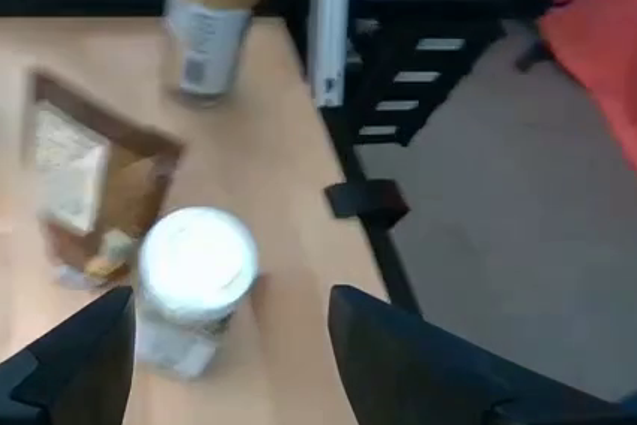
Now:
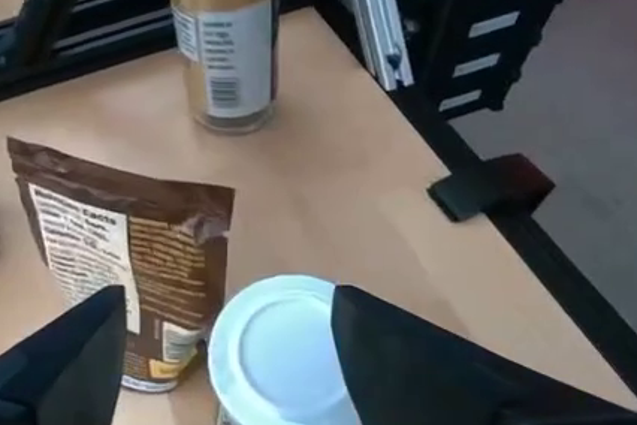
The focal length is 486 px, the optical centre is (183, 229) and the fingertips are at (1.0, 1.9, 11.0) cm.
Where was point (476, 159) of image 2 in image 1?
[362, 176]
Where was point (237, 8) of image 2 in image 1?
[221, 9]
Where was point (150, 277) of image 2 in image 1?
[110, 193]
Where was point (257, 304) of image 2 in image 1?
[184, 223]
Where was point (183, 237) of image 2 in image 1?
[143, 170]
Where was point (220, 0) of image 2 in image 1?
out of view
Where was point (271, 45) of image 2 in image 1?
[238, 45]
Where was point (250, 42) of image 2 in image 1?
[224, 38]
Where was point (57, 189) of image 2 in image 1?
[65, 111]
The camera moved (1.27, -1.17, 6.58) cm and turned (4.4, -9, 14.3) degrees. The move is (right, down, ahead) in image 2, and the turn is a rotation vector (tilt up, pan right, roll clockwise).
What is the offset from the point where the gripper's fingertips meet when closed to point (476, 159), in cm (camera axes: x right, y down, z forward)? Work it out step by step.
In image 1: (362, 176)
Lens distortion: small
With the camera's turn undone = (362, 176) rotated by (-4.4, 9, -14.3) degrees = (436, 156)
Shift in x = 436 − 476 = -40 px
Pixels from centre = 436 − 183 = 253 px
Depth = (focal length × move right − pixels from centre × move ahead) / shift = (486 × 1.27 − 253 × 6.58) / (-40) = (617.22 − 1664.74) / (-40) = -1047.52 / (-40) = 26.2 cm
Right of the camera = (x − centre x) × depth / focal length = (476 − 183) × 26.2 / 486 = 15.8 cm
Down from the camera = (y − centre y) × depth / focal length = (159 − 229) × 26.2 / 486 = -3.8 cm
Offset = (right, down, depth) − fingertips = (15.8, -3.8, 26.2) − (1.0, 1.9, 11.0) = (14.8, -5.7, 15.2) cm
Is that point where the fingertips would close? no
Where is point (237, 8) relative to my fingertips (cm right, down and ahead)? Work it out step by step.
In image 1: (221, 9)
Lens distortion: small
With the camera's turn undone = (221, 9) rotated by (-4.4, 9, -14.3) degrees = (245, 37)
Shift in y = 37 − 8 = 29 px
Pixels from centre = 37 − 229 = -192 px
Depth = (focal length × move down − pixels from centre × move ahead) / shift = (486 × (-1.17) − (-192) × 6.58) / 29 = (-568.62 − (-1263.36)) / 29 = 694.74 / 29 = 24.0 cm
Right of the camera = (x − centre x) × depth / focal length = (237 − 183) × 24.0 / 486 = 2.7 cm
Down from the camera = (y − centre y) × depth / focal length = (8 − 229) × 24.0 / 486 = -10.9 cm
Offset = (right, down, depth) − fingertips = (2.7, -10.9, 24.0) − (1.0, 1.9, 11.0) = (1.7, -12.8, 13.0) cm
Is that point where the fingertips would close? no
